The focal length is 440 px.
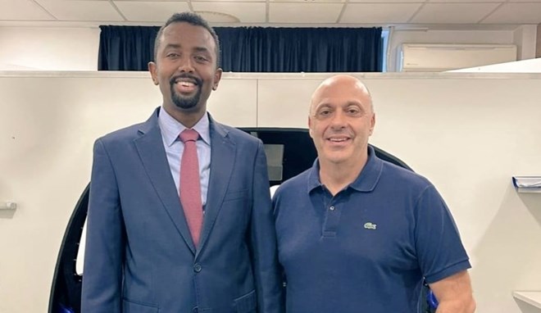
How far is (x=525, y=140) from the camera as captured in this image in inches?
72.9

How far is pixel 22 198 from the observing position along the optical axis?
1.85 meters

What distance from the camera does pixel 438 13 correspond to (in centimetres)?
452

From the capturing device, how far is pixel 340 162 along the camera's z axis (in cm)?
125

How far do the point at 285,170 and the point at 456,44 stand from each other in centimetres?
359

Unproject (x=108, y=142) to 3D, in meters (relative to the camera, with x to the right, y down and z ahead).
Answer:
(-0.43, -0.04, 1.16)

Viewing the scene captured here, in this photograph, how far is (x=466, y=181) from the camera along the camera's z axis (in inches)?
73.2

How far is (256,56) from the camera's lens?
4.96 metres

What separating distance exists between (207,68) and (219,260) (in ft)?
1.76

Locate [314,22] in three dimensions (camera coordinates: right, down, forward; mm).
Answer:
(487, -1488, 4840)

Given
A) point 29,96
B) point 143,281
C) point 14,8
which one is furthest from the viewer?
point 14,8

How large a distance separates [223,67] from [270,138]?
3.20 m

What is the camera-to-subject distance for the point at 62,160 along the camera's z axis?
1850 mm

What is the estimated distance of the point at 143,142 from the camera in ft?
3.88

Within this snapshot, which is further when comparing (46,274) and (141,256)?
(46,274)

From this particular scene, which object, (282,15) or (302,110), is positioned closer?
(302,110)

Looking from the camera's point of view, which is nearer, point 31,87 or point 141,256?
point 141,256

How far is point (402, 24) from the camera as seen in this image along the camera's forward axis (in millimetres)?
4883

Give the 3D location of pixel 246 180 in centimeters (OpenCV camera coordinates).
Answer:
(-7, 7, 123)

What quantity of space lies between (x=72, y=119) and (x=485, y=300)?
191 centimetres

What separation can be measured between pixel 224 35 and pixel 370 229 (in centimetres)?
413

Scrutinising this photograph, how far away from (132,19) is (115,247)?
13.7 ft

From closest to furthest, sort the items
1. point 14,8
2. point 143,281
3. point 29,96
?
point 143,281 → point 29,96 → point 14,8
